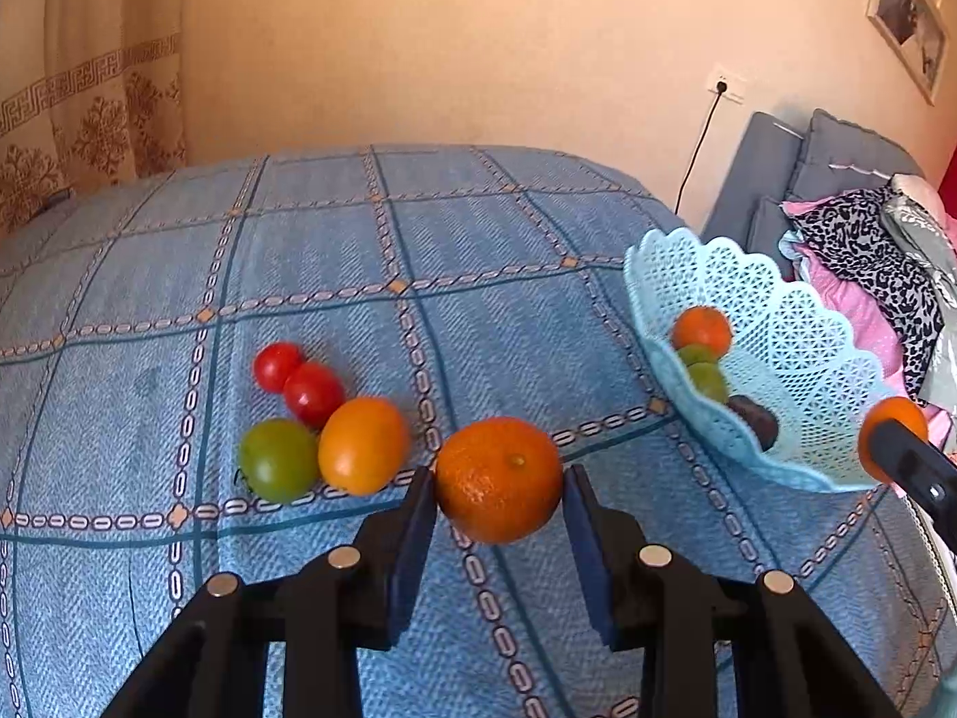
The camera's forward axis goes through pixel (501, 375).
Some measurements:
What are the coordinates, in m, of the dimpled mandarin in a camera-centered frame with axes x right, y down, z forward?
(0.000, 0.030, 0.114)
